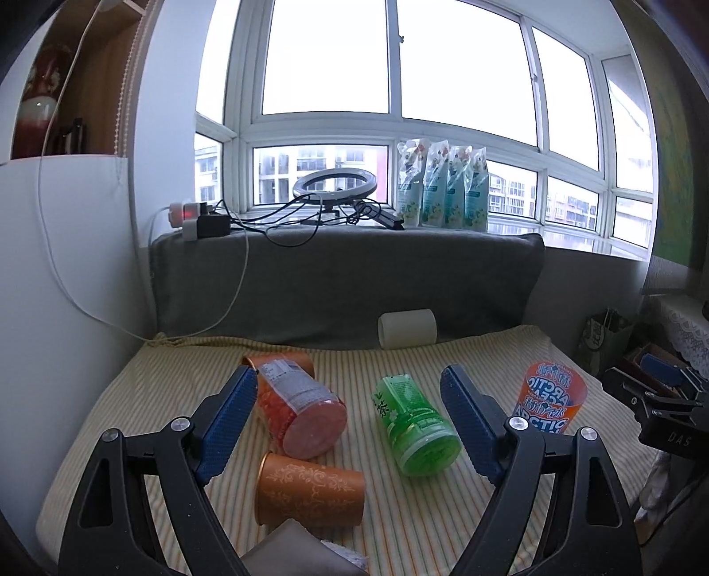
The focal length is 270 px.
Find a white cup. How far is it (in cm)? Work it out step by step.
Position in the image: (408, 328)
Opposite edges: (378, 332), (436, 326)
Size in pixels = √((436 − 378)² + (332 − 326)²) = 58 px
Physical size ≈ 10.8 cm
Distance = focal length × physical size ÷ size in pixels = 270 × 10.8 ÷ 58 = 50.3 cm
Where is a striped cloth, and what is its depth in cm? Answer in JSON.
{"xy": [399, 510], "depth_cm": 19.8}
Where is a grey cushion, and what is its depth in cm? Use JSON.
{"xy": [346, 284], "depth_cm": 49.2}
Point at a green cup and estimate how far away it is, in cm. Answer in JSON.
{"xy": [412, 426], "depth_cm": 23.9}
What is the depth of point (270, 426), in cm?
24.1
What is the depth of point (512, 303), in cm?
54.6
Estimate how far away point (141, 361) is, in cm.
38.7
